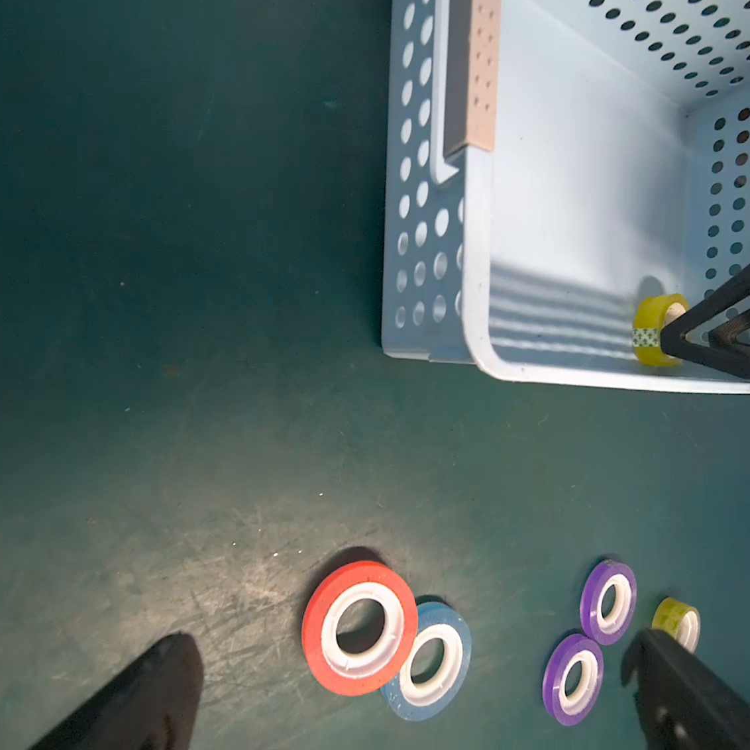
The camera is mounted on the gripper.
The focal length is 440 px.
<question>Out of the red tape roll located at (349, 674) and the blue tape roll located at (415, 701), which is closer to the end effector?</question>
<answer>Closer one's the red tape roll.</answer>
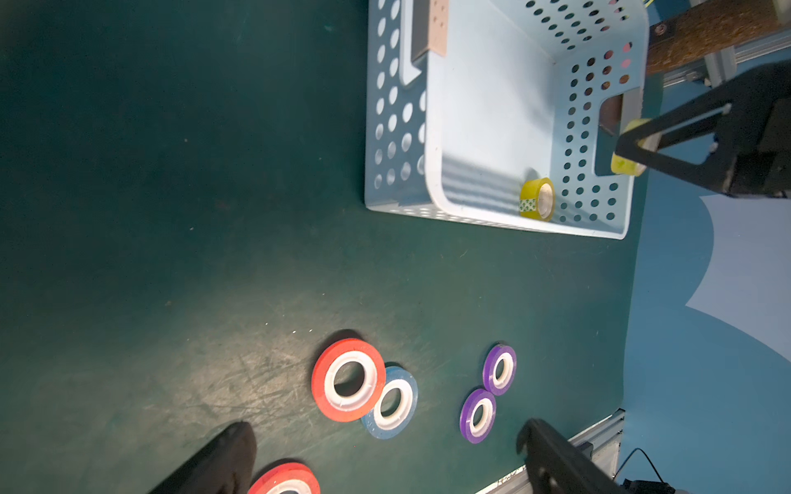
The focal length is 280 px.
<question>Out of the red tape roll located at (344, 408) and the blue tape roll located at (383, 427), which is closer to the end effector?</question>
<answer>Closer one's the red tape roll.</answer>
